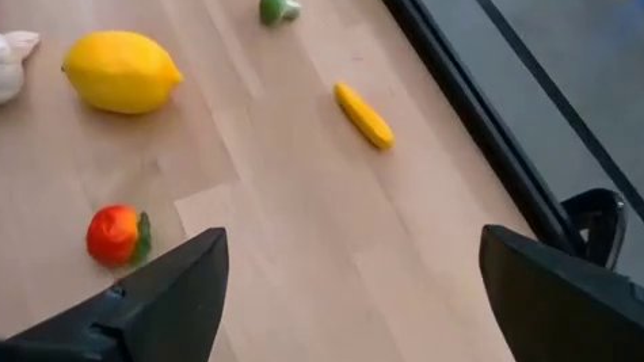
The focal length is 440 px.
[request] For the red-orange tomato, is its width over 1.2 cm? Answer yes or no.
[reply] Yes.
[request] What is the true 3D distance from the lemon at (121, 71) to the red-orange tomato at (111, 233)?
[reply] 10.0 cm.
[request] i need the depth for the red-orange tomato
[reply] 23.9 cm.
